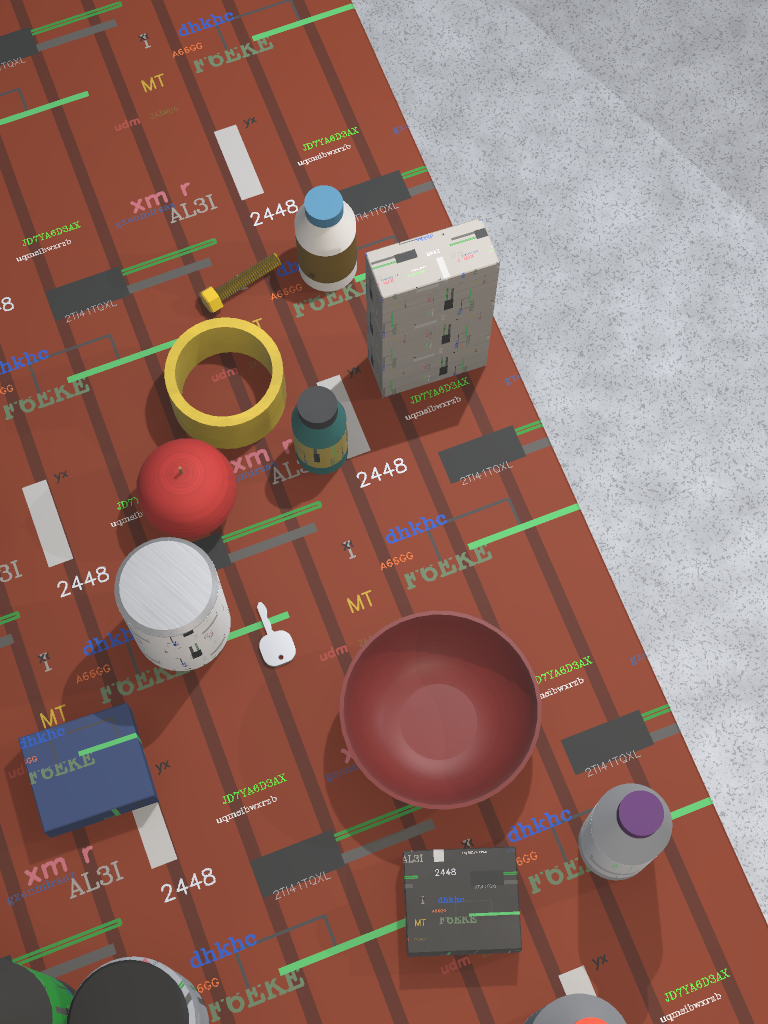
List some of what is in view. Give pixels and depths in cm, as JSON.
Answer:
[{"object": "box", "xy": [88, 770], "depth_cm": 126.3}]

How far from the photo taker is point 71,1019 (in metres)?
1.12

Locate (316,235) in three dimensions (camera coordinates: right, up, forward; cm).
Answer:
(-5.2, 21.5, 134.3)

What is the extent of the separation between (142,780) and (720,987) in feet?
1.45

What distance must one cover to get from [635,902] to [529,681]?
178 mm

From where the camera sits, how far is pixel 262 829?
1278 mm

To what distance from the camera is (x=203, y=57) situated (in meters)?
1.49

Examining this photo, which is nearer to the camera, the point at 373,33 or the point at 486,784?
the point at 486,784

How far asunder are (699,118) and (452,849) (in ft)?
4.16

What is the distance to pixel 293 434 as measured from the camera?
1323 mm

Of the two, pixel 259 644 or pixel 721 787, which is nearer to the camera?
pixel 259 644

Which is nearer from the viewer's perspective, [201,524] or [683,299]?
[201,524]

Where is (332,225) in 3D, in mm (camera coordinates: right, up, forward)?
(-40, 221, 1336)

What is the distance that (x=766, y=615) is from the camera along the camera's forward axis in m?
1.99

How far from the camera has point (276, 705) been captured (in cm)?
130.8

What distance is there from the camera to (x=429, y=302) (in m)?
1.25

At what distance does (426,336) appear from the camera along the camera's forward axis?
1.30 m

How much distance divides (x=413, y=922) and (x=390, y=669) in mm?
189
